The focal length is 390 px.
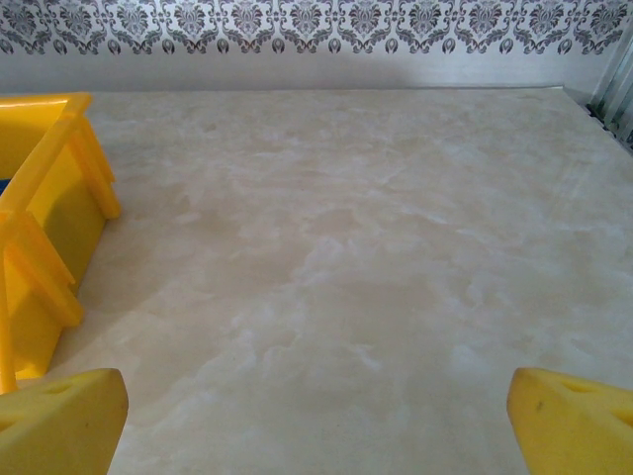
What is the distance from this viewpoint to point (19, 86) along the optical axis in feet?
1.463

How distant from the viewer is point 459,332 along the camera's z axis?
208 millimetres

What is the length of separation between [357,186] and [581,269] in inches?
6.23

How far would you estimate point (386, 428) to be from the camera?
6.82 inches

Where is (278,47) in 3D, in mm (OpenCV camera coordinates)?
(-41, -206, 411)

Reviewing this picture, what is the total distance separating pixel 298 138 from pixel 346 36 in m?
0.137

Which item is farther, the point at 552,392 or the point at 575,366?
the point at 575,366

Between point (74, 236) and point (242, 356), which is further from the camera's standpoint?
point (74, 236)

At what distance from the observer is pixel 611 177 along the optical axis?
1.002 feet

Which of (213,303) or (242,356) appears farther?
(213,303)

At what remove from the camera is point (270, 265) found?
244 mm

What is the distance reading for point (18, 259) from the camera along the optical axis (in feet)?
0.535

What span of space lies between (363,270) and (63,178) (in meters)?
0.178

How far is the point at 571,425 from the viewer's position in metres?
0.073

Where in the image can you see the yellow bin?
(45, 228)

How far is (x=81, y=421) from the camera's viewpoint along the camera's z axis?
0.076 m

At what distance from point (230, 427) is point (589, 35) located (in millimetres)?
486

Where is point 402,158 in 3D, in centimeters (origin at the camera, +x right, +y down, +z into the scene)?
(7.2, -7.0, 32.8)
